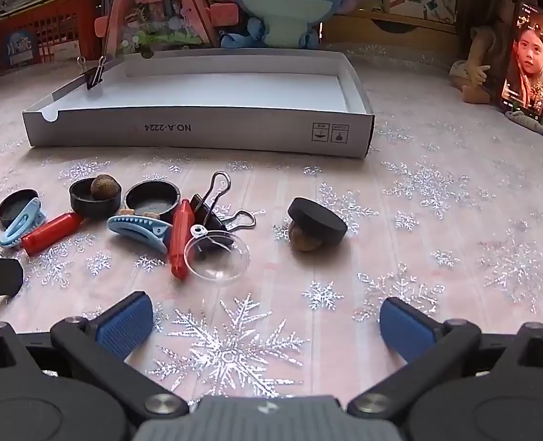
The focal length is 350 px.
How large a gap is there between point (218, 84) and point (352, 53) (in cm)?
23.4

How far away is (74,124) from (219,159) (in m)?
0.131

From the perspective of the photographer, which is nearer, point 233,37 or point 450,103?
point 450,103

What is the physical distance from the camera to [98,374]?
0.063m

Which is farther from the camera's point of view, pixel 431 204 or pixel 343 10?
pixel 343 10

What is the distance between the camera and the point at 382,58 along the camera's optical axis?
49.7 cm

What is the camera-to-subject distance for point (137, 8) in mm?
425

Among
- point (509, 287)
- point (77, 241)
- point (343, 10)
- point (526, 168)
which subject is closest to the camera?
point (509, 287)

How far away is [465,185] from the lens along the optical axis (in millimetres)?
244

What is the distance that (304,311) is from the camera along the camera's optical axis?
158 millimetres

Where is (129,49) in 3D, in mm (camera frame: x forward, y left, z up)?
(451, 206, 247)

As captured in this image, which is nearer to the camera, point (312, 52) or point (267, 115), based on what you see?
point (267, 115)

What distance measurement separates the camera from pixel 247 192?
0.228 m

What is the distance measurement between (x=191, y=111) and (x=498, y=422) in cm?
25.2

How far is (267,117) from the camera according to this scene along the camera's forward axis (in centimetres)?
24.8

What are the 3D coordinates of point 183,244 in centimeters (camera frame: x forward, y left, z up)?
(17.0, 4.2, -1.2)

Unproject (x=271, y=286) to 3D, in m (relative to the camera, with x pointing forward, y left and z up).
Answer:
(0.169, 0.000, -0.031)

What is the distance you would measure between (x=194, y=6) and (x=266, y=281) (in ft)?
1.337

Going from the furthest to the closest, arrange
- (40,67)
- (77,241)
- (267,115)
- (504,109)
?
1. (40,67)
2. (504,109)
3. (267,115)
4. (77,241)

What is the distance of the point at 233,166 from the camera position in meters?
0.250

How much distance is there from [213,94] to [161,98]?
5.8cm

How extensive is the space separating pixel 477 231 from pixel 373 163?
0.095 metres

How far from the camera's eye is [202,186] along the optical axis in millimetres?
231
